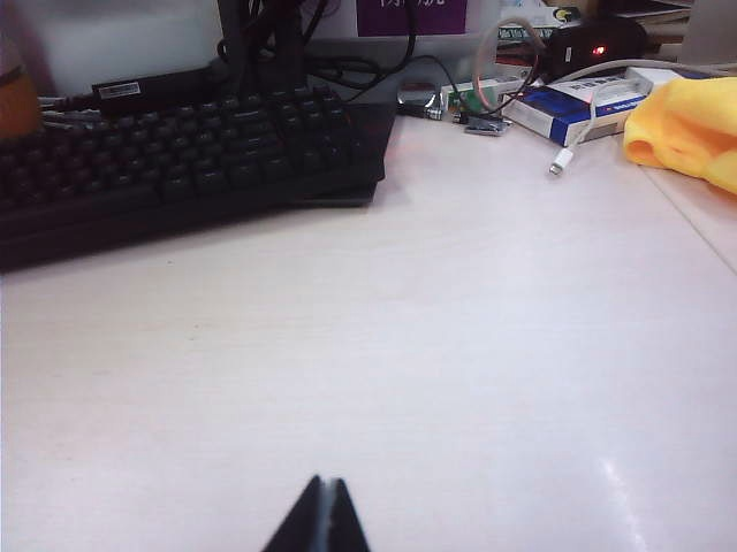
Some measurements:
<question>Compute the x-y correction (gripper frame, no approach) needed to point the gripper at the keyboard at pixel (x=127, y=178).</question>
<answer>168 mm to the left; 38 mm down</answer>
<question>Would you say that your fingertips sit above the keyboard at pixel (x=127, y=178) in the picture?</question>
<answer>No</answer>
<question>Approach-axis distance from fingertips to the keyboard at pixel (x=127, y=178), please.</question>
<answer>Approx. 287 mm</answer>
